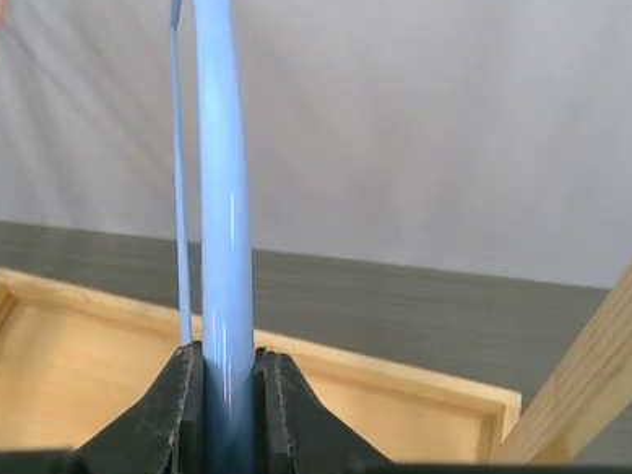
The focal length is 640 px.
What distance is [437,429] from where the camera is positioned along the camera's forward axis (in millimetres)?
621

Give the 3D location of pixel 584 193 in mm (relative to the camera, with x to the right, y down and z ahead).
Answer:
(248, -38, 623)

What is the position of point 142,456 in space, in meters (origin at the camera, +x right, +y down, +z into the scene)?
(-0.023, 0.029, 0.079)

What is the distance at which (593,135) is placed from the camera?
0.568 m

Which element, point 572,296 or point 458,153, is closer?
point 458,153

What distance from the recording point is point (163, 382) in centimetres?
11.2

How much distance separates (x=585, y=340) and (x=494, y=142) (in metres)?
0.284

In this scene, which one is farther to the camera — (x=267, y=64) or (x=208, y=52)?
(x=267, y=64)

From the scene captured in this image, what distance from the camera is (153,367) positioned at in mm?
658

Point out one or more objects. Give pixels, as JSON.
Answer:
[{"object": "bare blue hanger", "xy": [221, 145]}]

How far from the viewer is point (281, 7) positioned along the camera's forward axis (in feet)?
1.665

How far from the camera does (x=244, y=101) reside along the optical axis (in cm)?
58.6

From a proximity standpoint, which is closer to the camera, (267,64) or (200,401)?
(200,401)

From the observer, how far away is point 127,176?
691 millimetres

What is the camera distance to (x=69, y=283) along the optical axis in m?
0.731

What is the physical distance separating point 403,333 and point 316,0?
359 millimetres

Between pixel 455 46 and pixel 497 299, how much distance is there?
0.316 metres

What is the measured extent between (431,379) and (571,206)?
213 millimetres
